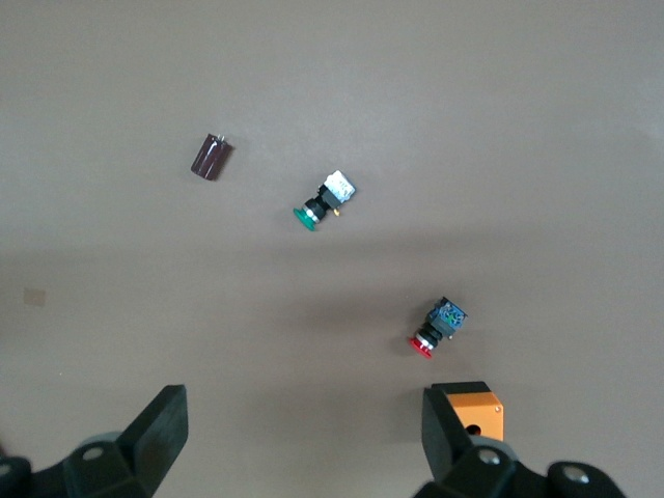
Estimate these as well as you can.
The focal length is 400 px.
Q1. What's the depth of the orange box at <472, 407> in this frame? Answer in a sentence.
A1. The camera is 0.500 m from the orange box at <472, 407>.

Q2. Tell me the distance from the viewpoint to the spot at pixel <26, 441>. Tell me briefly.
A2. 0.587 m, roughly.

Q3. how far away is the spot at pixel <86, 98> from the camera in this shot
Tell me briefly.
A3. Depth: 0.504 m.

